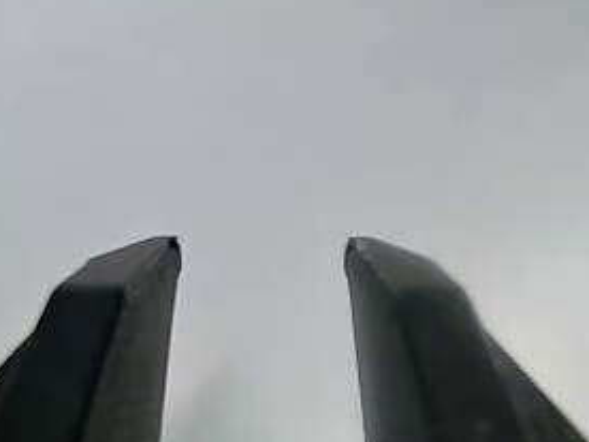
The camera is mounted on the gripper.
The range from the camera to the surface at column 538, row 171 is 17.2 cm.
